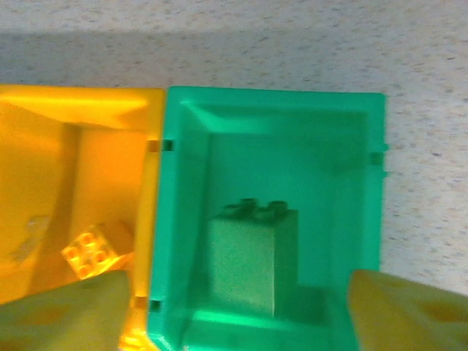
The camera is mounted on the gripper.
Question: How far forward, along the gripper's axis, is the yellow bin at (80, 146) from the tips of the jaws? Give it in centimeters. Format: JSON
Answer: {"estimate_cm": 17}

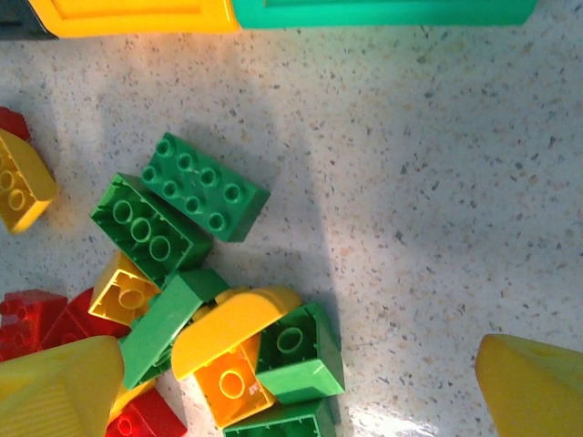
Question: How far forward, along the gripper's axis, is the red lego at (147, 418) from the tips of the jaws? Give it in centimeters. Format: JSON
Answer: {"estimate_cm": 5}

